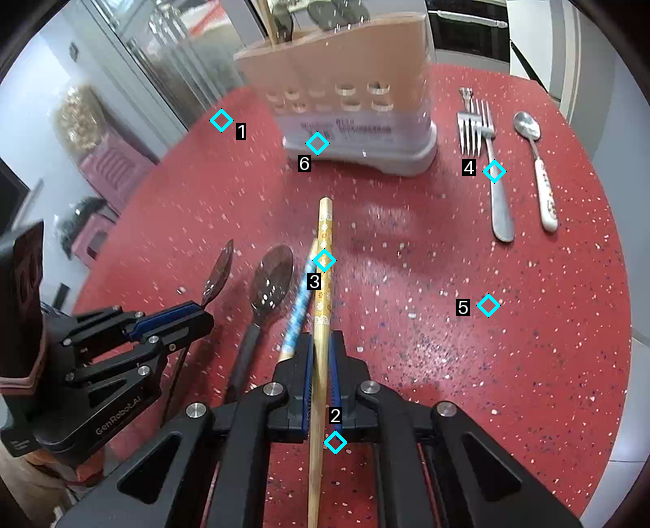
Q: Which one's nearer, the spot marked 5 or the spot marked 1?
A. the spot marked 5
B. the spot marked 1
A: A
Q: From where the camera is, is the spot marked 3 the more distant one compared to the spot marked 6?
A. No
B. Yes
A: A
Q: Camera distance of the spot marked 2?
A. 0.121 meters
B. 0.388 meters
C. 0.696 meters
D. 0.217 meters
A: A
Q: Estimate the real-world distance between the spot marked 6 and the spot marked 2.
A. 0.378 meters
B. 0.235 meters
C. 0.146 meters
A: B
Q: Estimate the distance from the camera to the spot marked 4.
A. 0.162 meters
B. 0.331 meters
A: A
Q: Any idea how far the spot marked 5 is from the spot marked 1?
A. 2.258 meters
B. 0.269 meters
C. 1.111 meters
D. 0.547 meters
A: D
